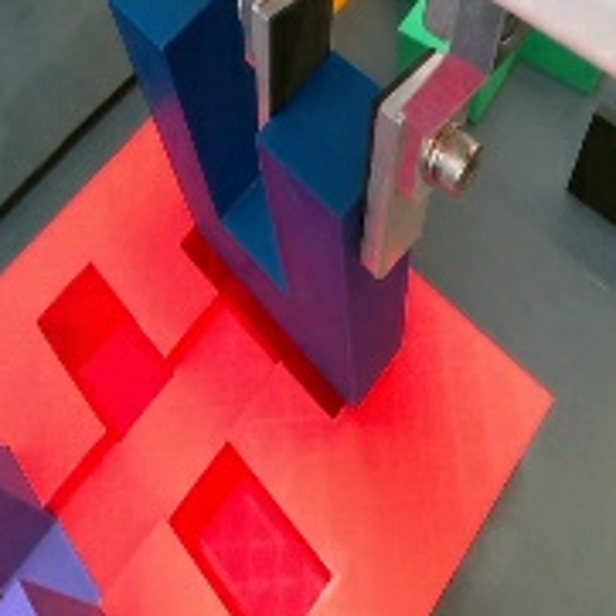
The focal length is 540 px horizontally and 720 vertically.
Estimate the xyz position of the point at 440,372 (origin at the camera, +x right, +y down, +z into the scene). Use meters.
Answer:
(0.056, 0.020, 0.225)

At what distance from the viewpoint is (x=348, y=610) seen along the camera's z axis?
19.5cm

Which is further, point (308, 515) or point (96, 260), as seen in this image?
point (96, 260)

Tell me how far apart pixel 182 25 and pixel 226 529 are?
16.9cm

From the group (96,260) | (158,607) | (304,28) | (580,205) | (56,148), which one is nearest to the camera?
(304,28)

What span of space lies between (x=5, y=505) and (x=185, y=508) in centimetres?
7.0

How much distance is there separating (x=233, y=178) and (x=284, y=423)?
0.259 ft

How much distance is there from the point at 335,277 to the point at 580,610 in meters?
0.17

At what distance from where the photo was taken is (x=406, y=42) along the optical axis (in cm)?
34.0

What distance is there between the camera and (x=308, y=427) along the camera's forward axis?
0.731 ft

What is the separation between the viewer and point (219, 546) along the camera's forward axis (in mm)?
250

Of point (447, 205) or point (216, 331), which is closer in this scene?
point (216, 331)

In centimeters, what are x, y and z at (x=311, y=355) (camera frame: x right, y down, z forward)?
(0.1, 1.5, 22.8)

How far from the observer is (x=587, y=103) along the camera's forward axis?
0.34 meters

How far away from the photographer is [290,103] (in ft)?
0.48

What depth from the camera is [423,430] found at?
0.710ft

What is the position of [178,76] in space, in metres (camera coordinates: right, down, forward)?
(-0.042, -0.056, 0.172)

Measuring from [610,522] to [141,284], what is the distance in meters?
0.24

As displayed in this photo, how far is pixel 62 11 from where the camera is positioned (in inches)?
14.11

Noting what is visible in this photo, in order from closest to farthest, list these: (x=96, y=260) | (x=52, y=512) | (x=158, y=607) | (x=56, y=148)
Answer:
(x=158, y=607)
(x=52, y=512)
(x=96, y=260)
(x=56, y=148)

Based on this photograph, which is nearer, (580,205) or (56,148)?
(580,205)

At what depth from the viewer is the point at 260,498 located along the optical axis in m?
0.26

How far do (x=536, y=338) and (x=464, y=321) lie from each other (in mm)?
73
